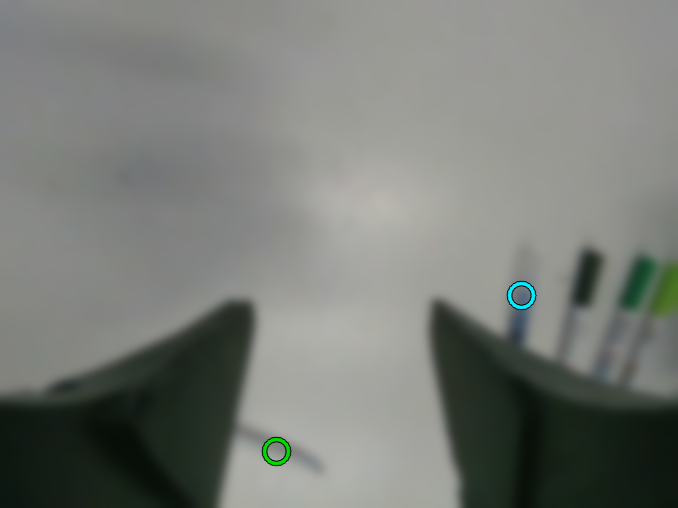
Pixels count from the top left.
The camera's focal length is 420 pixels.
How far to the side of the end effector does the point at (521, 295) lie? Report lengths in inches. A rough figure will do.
right 5 in
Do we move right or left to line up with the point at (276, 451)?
left
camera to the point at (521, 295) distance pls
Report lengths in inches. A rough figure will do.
~12 in
